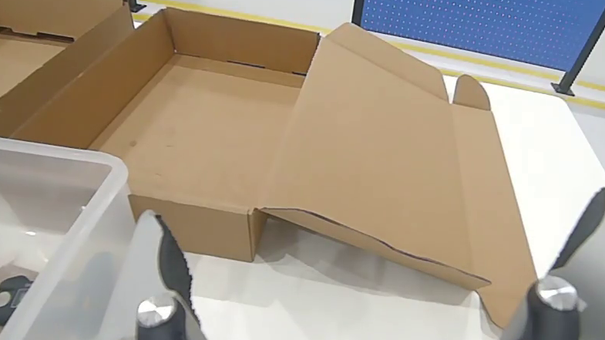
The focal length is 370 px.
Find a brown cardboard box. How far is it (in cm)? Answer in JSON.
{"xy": [363, 152], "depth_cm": 35.7}
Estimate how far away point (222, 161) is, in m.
0.391
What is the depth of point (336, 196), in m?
0.301
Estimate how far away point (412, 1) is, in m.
2.261
